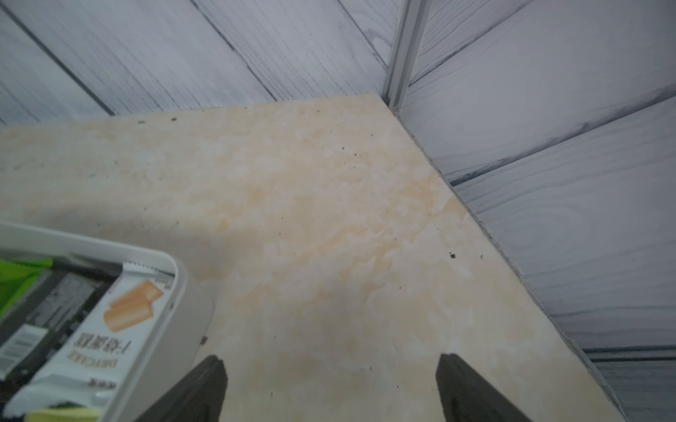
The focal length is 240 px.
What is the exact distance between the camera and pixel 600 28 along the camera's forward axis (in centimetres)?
19.5

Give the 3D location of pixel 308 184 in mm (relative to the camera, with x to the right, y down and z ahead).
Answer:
(-28, -37, 264)

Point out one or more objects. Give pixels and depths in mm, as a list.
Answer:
- white packet (110,321): 142 mm

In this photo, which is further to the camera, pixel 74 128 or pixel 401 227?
pixel 74 128

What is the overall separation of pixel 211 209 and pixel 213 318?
10.0 centimetres

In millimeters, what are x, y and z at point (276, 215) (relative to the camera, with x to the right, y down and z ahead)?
(-56, -4, 234)

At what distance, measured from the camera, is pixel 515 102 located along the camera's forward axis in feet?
0.877

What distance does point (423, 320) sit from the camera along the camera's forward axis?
0.628ft

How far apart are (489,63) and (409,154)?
0.432 feet

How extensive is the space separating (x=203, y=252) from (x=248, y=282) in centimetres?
4.9

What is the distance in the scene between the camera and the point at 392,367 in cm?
17.0

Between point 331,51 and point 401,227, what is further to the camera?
point 331,51

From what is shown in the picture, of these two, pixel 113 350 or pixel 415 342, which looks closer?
pixel 113 350

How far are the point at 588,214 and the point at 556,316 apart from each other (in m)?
0.109

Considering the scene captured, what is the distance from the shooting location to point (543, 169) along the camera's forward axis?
25.4 cm

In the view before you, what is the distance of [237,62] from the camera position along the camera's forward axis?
0.342 meters

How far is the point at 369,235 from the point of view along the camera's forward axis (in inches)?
9.16

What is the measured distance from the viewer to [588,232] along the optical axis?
0.737 feet
